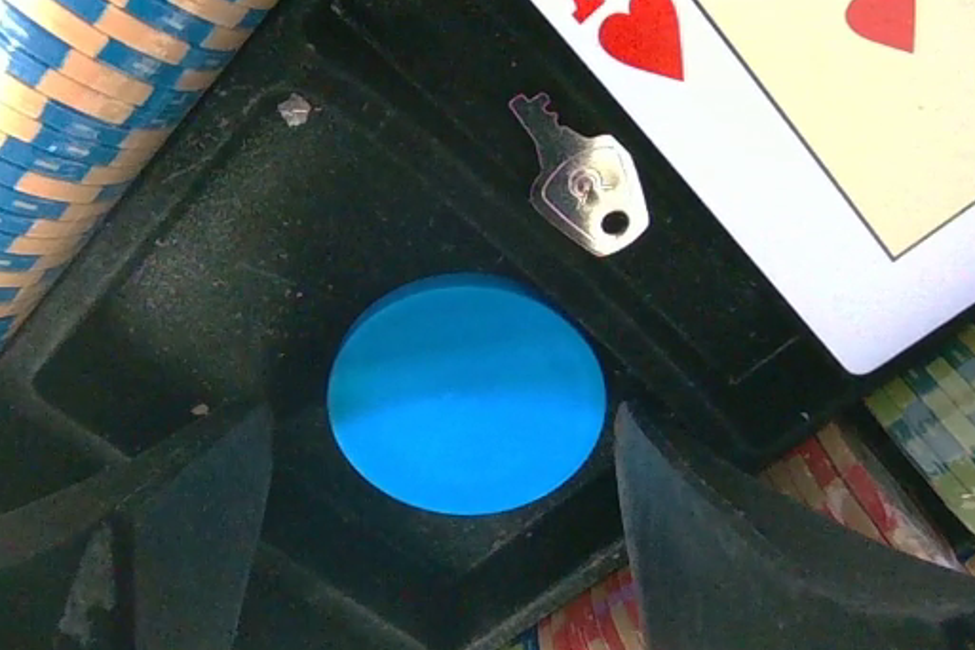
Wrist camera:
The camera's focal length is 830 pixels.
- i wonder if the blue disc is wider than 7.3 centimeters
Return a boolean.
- False
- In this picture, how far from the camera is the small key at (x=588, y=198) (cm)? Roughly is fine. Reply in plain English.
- The camera is separated from the small key at (x=588, y=198) by 13 centimeters.
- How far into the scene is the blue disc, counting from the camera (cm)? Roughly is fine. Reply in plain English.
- From where the picture was taken, the blue disc is about 15 centimeters away.
